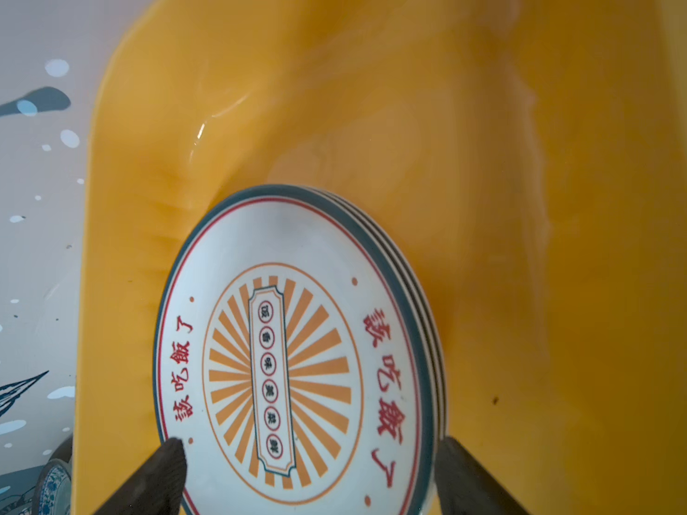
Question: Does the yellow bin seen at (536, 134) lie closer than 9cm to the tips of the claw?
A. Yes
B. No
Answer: B

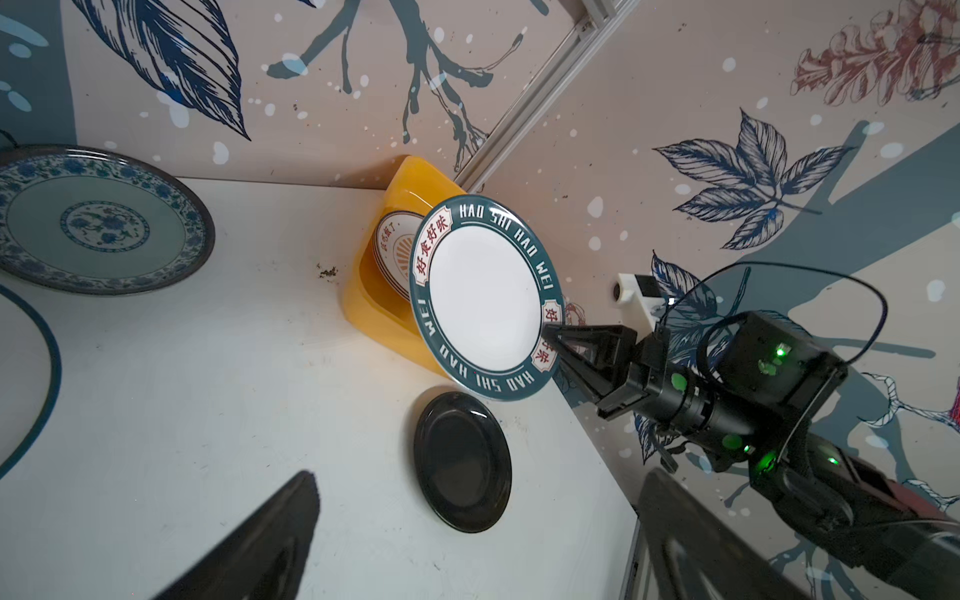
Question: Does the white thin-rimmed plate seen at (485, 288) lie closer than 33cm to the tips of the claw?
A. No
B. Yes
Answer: B

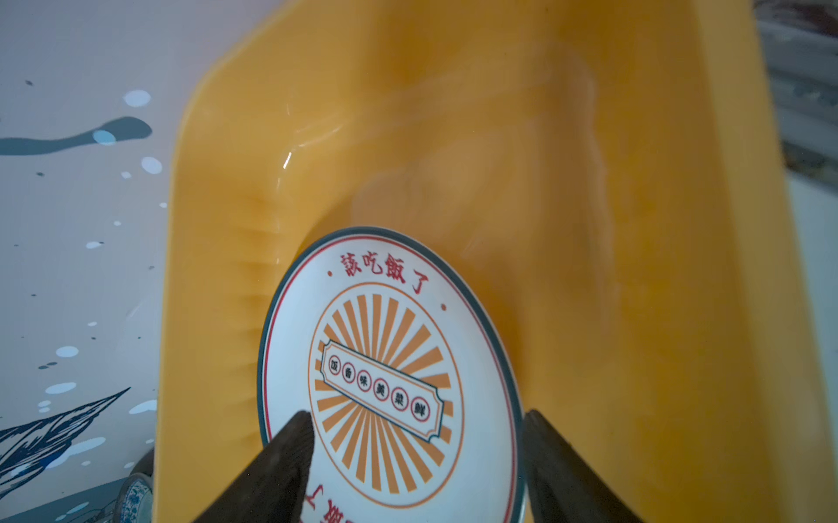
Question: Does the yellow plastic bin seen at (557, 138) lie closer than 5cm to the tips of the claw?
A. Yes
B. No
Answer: B

